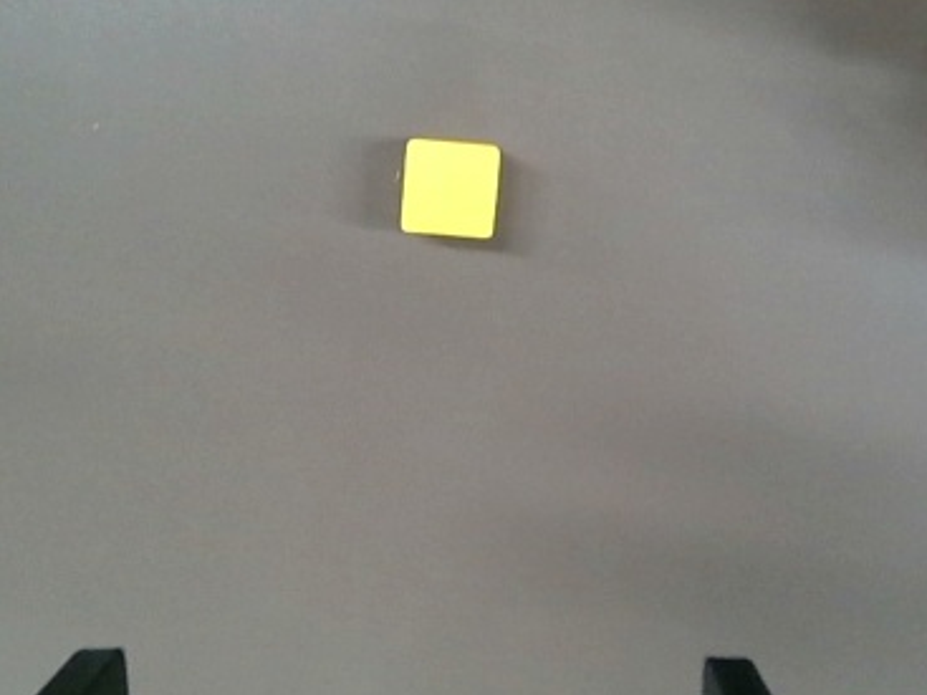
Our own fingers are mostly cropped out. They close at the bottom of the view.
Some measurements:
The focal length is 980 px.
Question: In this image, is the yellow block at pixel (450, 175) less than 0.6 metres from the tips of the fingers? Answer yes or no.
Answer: yes

